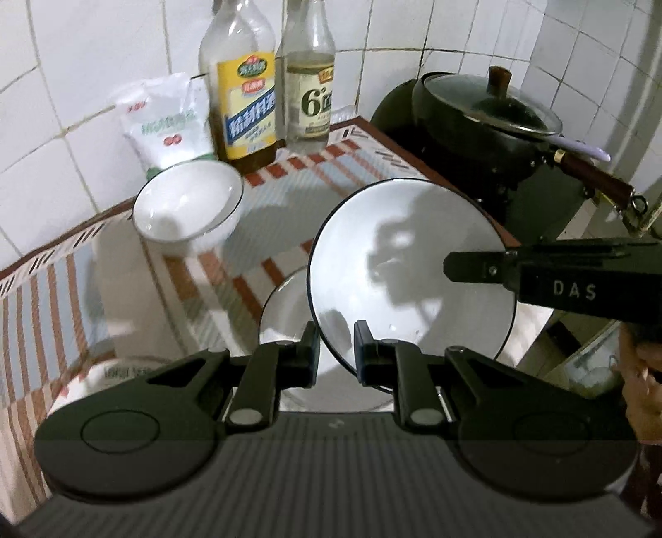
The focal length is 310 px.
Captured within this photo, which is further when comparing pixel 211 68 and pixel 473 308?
pixel 211 68

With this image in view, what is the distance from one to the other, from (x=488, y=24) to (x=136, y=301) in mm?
864

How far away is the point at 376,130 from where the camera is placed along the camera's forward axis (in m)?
0.502

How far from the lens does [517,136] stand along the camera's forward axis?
36.2 centimetres

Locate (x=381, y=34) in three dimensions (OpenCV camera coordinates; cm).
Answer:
(8.0, -37.1, 41.4)

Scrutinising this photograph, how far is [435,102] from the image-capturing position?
40.6cm

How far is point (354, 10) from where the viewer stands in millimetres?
355

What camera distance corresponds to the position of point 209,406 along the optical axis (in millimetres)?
69

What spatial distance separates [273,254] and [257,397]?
26.0 cm

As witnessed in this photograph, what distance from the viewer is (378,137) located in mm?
488

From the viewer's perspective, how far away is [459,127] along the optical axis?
39.4 centimetres

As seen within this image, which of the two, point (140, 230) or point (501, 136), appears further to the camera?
point (501, 136)

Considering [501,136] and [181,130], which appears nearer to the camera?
[181,130]

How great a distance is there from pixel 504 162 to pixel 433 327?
0.338m

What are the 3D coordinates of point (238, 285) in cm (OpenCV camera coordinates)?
(-9.3, 2.9, 29.2)

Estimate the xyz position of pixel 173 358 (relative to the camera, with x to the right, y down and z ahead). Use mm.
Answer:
(-143, 91, 237)

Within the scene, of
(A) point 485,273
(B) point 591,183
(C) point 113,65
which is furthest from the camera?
(B) point 591,183

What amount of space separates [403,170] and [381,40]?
24.0cm

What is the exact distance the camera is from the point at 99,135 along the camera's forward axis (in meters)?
0.272

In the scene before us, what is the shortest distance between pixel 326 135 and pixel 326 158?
34 millimetres

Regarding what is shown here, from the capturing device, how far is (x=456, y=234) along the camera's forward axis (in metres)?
0.189

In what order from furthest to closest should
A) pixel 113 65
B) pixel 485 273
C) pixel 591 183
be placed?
pixel 591 183
pixel 113 65
pixel 485 273

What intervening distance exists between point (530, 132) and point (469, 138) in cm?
9.5
